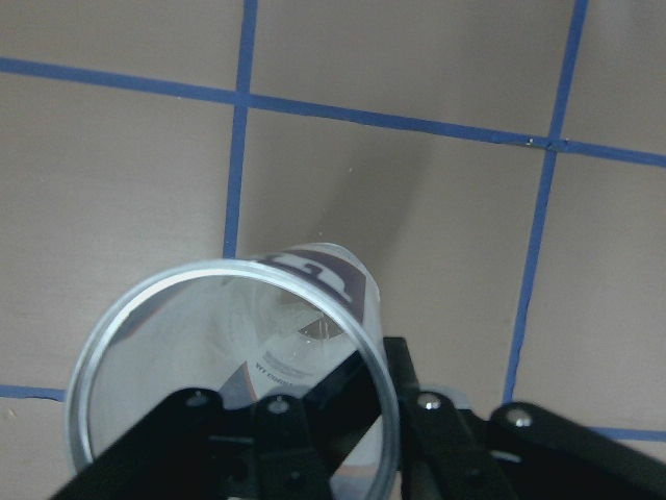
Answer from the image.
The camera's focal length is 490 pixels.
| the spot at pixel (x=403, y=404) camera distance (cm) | 11.9 |
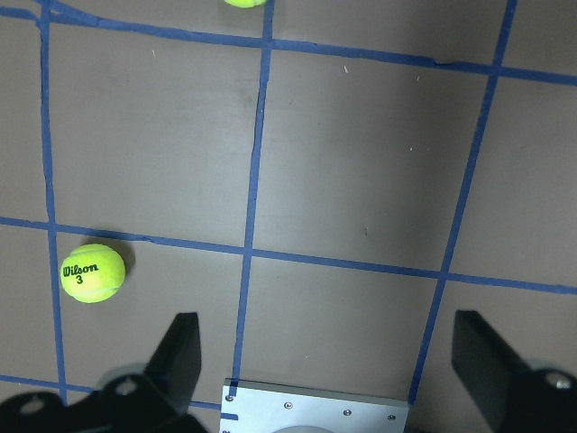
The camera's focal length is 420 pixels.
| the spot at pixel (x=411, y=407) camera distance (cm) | 57.5 |
